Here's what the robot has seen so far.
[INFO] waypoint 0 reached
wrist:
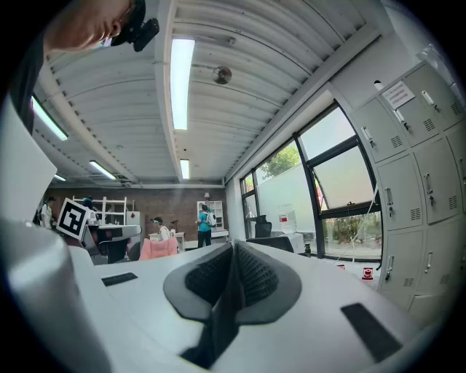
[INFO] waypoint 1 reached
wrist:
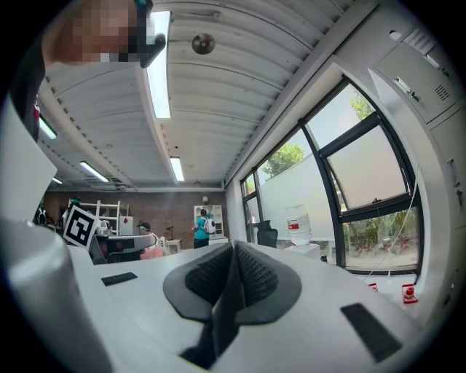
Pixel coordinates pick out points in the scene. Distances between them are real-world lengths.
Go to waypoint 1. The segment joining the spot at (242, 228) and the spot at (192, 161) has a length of 9 ft.
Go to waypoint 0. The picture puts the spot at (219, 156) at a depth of 11 ft.
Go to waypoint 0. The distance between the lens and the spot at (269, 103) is 5 ft.
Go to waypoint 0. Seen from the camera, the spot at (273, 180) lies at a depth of 9 ft.
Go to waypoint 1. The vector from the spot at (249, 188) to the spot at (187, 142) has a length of 8 ft.
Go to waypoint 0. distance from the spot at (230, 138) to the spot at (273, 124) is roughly 4 ft
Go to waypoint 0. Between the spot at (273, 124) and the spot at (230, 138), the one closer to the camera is the spot at (273, 124).
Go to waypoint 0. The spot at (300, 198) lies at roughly 7 ft from the camera.
